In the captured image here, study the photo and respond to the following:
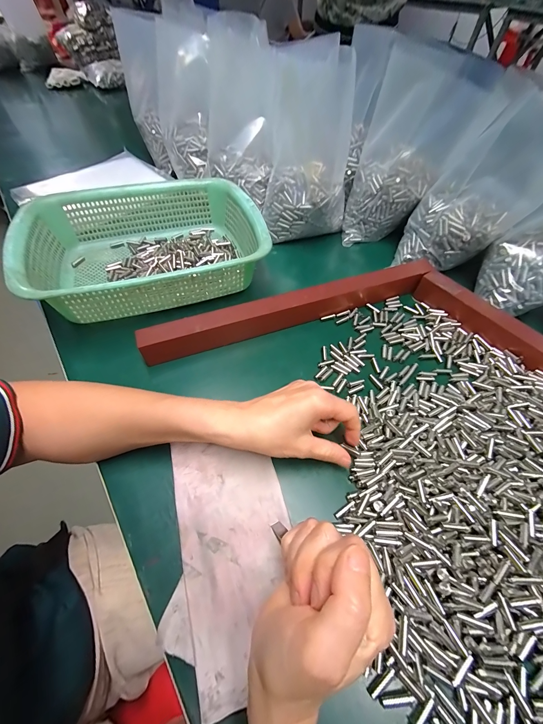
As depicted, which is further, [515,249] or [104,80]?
[104,80]

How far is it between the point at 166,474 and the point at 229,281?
0.242 m

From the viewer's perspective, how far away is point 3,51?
98.9 centimetres

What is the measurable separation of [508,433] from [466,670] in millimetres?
195

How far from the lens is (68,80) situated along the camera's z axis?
94.7 cm

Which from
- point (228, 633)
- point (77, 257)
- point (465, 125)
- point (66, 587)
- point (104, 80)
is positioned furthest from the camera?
point (104, 80)

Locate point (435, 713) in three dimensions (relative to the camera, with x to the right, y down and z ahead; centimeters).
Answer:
(10.3, 22.2, 17.7)

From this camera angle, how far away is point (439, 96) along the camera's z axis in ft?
1.066

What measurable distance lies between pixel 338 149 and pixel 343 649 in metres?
0.511

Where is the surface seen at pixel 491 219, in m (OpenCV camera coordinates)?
(0.292, -0.189, 0.372)

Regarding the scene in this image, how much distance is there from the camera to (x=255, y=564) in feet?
0.726

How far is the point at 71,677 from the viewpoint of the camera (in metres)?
0.275

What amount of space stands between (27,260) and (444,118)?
0.530 m

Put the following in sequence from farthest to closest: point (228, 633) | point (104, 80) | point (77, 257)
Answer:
1. point (104, 80)
2. point (77, 257)
3. point (228, 633)

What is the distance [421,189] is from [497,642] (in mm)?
508

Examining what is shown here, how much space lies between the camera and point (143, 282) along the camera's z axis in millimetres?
305

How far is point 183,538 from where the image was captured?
9.07 inches

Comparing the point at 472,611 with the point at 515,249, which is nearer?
the point at 472,611

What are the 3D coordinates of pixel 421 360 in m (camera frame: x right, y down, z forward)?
(0.183, -0.002, 0.341)

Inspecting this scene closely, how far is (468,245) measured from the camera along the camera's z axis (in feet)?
1.236

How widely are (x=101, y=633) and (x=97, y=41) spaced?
1.620m

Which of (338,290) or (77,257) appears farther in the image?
(77,257)

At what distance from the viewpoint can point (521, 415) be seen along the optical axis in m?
0.295
